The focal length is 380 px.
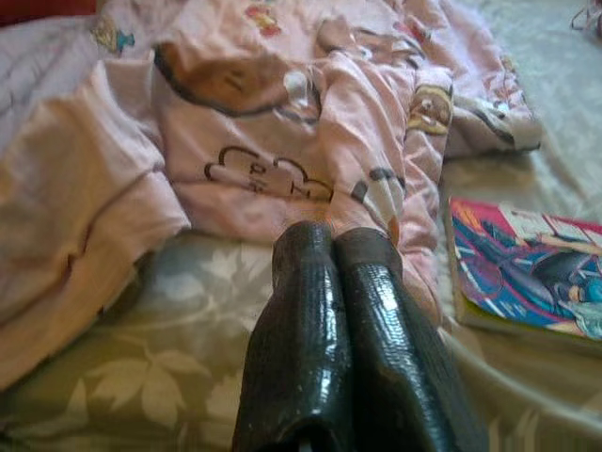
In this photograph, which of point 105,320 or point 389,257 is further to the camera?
point 105,320

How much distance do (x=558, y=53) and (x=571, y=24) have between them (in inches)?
7.89

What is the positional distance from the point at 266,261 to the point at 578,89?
0.63 meters

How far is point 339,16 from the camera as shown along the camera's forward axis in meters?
0.68

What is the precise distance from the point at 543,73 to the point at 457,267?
20.98 inches

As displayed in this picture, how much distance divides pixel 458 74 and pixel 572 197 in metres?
0.26

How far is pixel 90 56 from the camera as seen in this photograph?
491 millimetres

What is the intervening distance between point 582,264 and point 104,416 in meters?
0.42

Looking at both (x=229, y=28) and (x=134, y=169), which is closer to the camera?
(x=134, y=169)

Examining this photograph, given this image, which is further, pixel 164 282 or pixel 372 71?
pixel 372 71

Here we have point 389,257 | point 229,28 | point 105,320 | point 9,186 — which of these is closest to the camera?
point 389,257

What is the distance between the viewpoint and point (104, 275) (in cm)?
26.5

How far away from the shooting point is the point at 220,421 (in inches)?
10.98

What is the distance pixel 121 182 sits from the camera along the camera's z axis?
26.3 cm

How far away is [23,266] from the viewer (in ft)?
0.85

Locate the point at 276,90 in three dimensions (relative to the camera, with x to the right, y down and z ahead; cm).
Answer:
(-2.6, -13.1, 36.5)

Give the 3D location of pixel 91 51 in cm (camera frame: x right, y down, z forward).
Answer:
(-28.0, -23.2, 49.8)

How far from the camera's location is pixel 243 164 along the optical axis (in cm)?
34.9

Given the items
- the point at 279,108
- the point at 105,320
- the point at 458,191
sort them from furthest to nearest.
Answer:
the point at 458,191, the point at 279,108, the point at 105,320

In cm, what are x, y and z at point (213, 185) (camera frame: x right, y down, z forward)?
(-8.1, -3.7, 33.9)

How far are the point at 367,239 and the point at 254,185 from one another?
0.893ft

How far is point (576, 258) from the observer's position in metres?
0.35

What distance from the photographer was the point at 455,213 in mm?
378
